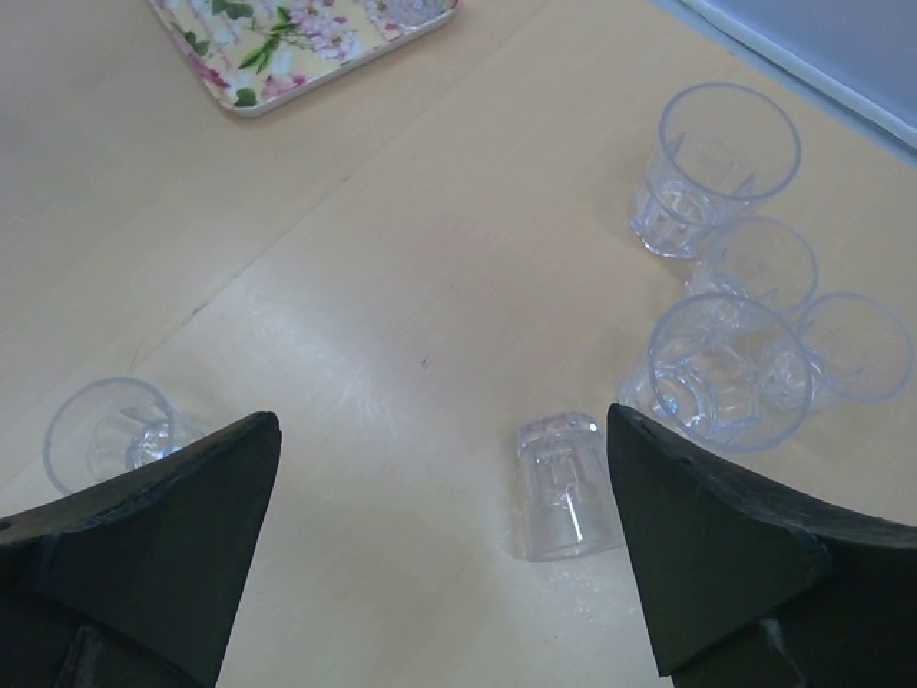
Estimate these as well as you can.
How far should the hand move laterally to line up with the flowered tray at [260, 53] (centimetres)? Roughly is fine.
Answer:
left 15 centimetres
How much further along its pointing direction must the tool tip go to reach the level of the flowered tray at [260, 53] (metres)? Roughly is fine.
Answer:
0.39 metres
